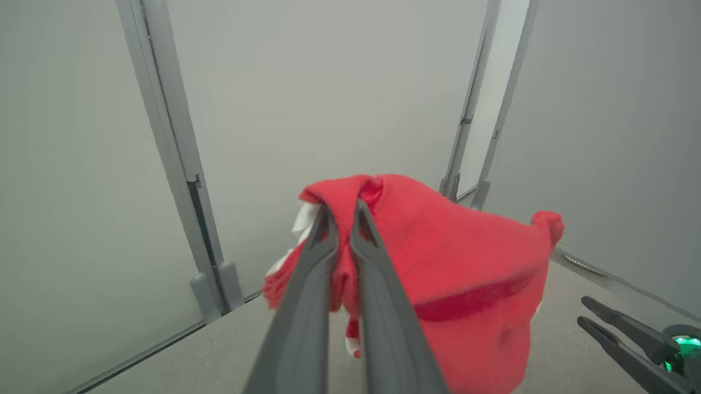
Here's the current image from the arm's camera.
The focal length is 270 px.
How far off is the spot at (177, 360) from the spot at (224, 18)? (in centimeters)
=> 47.8 centimeters
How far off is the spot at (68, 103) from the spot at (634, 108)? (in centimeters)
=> 102.3 centimeters
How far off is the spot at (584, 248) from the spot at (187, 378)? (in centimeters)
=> 95.5 centimeters
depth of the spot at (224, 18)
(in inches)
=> 14.2 inches
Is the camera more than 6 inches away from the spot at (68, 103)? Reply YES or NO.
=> YES
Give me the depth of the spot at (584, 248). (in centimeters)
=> 73.0 centimeters
